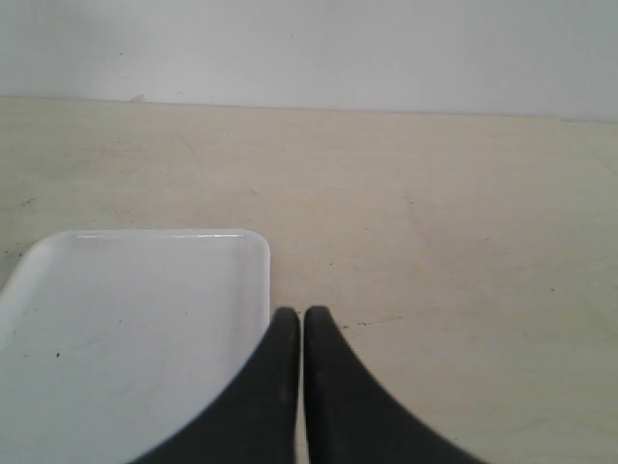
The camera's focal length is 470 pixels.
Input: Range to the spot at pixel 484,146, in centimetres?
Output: 58.9 centimetres.
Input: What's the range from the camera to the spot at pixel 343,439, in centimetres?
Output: 6.4 centimetres.
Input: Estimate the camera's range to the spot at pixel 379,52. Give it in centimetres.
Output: 60.6 centimetres.
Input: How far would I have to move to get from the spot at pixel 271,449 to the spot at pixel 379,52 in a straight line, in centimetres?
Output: 59.9 centimetres.
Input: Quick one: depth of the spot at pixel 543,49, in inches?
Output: 23.5 inches.
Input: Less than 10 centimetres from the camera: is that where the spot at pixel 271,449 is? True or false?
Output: True.
